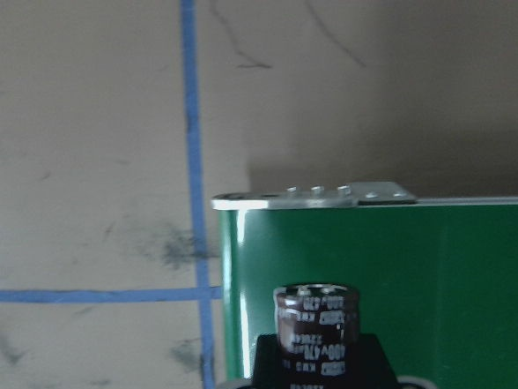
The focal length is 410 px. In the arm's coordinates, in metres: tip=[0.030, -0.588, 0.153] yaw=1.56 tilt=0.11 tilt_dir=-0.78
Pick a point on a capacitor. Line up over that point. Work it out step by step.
Capacitor: pixel (318, 322)
Spot straight below the gripper: (315, 282)
Gap right in the picture: about 0.001 m
Gap up in the picture: about 0.035 m, ignoring height (the point only appears below the landing spot because of the viewpoint)
Picture right, in the arm's axes = (cos(yaw), sin(yaw)) = (cos(1.56), sin(1.56)) = (0.011, 1.000)
Picture up, in the arm's axes = (-sin(yaw), cos(yaw)) = (-1.000, 0.011)
Move = gap right * picture right + gap up * picture up = 0.001 * (0.011, 1.000) + 0.035 * (-1.000, 0.011) = (-0.035, 0.001) m
Target = tip + move = (0.030, -0.588) + (-0.035, 0.001) = (-0.005, -0.587) m
Distance to move = sqrt((-0.035)^2 + 0.001^2) = 0.035 m
Lined up already (within 0.02 m)? 0.035 >= 0.02, so no
